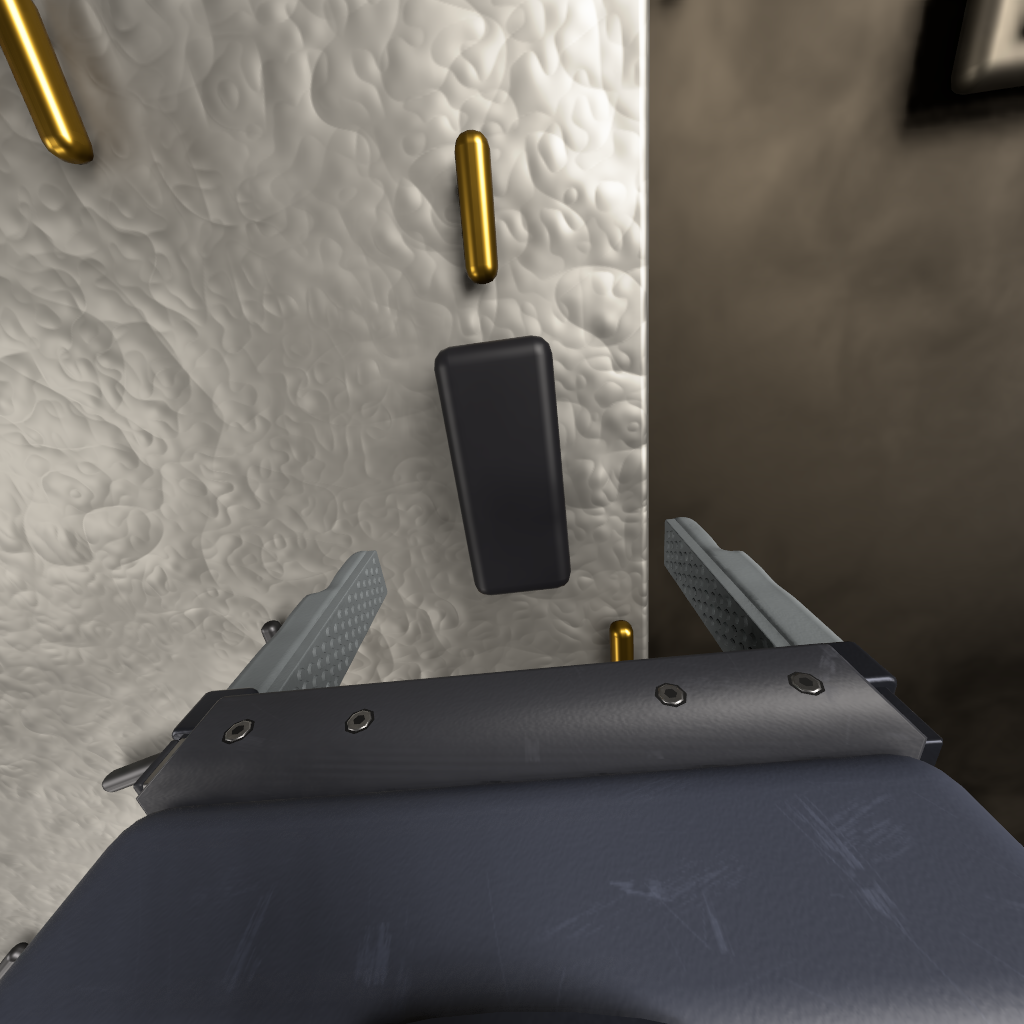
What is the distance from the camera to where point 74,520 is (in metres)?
0.230

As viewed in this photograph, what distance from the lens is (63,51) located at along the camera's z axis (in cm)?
15.7

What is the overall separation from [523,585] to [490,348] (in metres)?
0.110

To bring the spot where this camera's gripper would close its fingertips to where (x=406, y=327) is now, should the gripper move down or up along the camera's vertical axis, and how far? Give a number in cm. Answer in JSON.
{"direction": "up", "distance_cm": 10.4}

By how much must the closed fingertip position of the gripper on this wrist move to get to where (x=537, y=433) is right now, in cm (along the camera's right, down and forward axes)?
(0.7, -5.1, 1.3)

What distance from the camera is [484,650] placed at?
26.3 centimetres

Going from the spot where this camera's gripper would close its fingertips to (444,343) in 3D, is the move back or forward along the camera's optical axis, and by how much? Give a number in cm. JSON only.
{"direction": "forward", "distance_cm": 3.3}

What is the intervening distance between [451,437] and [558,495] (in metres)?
0.054

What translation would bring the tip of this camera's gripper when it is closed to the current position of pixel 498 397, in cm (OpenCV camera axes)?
(-0.9, -6.5, 0.8)

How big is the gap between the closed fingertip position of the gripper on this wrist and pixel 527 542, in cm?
3.3

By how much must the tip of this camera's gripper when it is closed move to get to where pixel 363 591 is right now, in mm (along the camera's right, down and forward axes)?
(-55, 10, -18)

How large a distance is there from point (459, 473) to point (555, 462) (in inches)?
1.69

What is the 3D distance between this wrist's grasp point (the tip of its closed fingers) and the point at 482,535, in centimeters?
3.6

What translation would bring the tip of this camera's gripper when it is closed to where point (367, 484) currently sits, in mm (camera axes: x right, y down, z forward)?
(-81, -32, 59)

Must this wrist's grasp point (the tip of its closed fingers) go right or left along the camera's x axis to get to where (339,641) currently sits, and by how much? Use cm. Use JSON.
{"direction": "left", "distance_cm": 5.5}

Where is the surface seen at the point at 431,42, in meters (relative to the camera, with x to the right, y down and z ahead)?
(-0.030, -0.177, 0.156)

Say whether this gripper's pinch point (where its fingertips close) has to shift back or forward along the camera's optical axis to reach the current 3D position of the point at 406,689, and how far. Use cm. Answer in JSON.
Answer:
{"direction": "back", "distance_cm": 9.0}

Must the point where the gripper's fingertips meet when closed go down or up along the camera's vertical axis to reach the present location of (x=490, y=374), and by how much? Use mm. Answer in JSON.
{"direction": "up", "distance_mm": 73}

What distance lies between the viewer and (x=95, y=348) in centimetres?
19.7

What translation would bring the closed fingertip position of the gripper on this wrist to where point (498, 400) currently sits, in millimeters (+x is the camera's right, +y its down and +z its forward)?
(-9, -64, 8)
